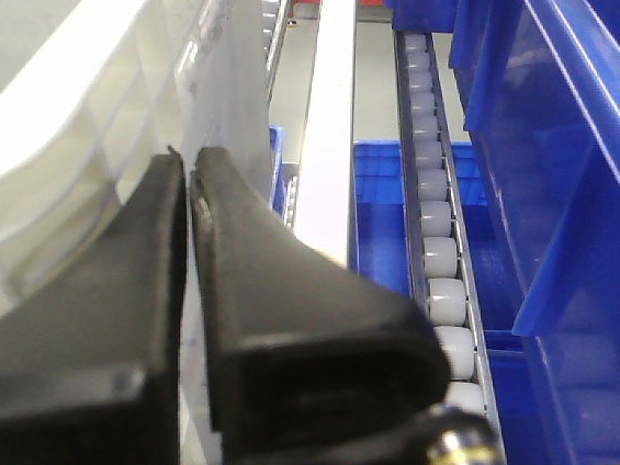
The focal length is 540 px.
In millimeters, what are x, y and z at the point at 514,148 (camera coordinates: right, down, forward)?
(124, -51, 329)

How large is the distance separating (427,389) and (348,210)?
251mm

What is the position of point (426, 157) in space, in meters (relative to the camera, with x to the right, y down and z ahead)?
(0.097, -0.063, 0.452)

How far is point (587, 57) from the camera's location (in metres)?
0.194

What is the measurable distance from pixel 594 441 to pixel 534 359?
0.063 metres

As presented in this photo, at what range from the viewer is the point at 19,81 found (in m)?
0.113

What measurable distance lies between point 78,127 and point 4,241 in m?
0.027

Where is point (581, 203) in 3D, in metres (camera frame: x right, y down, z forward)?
(0.107, -0.012, 0.214)

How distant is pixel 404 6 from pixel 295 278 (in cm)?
53.7

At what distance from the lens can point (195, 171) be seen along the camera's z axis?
11.2cm

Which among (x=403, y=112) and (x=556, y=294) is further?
(x=403, y=112)

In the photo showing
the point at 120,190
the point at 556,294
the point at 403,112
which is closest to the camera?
the point at 120,190

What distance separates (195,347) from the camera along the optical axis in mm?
219

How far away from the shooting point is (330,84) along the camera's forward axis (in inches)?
16.21

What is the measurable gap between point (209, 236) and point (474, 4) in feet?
1.332

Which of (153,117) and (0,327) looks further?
(153,117)

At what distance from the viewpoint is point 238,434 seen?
2.45 inches

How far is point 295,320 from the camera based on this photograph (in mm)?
59

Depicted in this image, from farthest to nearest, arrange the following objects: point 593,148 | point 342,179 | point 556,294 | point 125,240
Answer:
point 342,179
point 556,294
point 593,148
point 125,240

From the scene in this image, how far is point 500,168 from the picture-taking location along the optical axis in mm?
348

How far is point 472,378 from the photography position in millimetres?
321

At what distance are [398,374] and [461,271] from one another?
1.034ft

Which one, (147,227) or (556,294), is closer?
(147,227)
